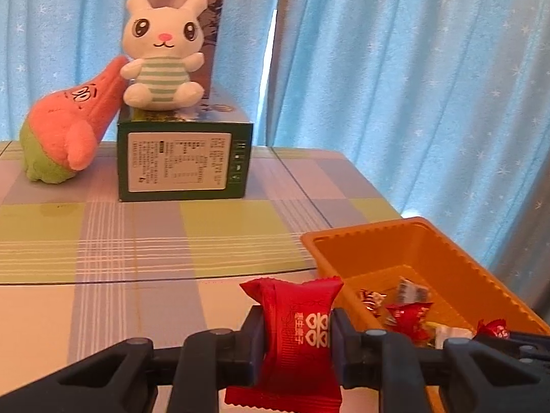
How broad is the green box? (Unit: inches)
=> My estimate is 5.3in.
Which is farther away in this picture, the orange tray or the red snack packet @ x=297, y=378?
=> That would be the orange tray.
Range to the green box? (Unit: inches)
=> Close to 21.1in.
